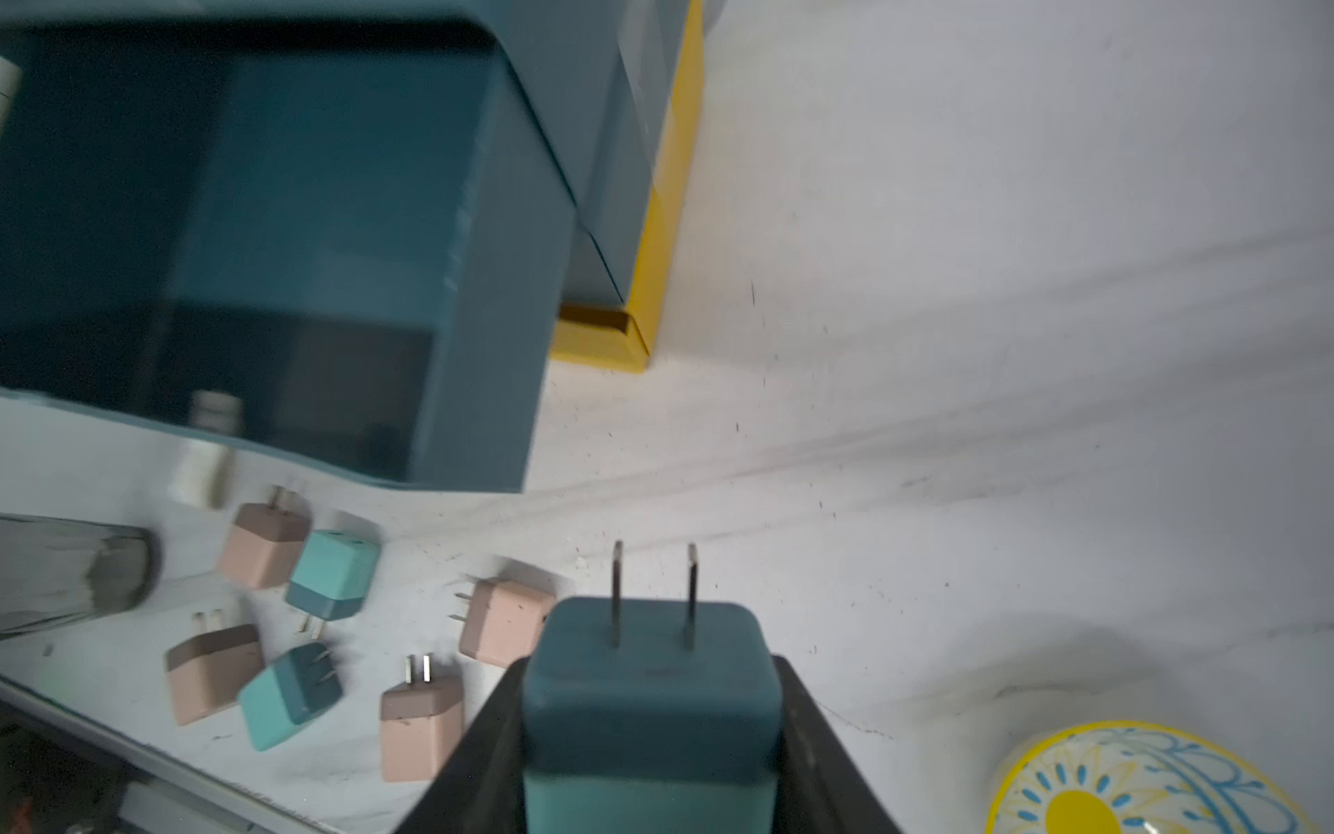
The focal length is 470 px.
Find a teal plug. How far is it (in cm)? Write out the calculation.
Location: (650, 679)
Endpoints: (523, 688), (781, 688)
Apparent size = 781 - 523 = 258 px
True size ≈ 3.9 cm
Distance from the camera = focal length * true size / apparent size = 470 * 3.9 / 258 = 7.1 cm
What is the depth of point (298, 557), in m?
0.333
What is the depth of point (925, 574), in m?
0.261
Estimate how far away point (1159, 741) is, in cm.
21.8
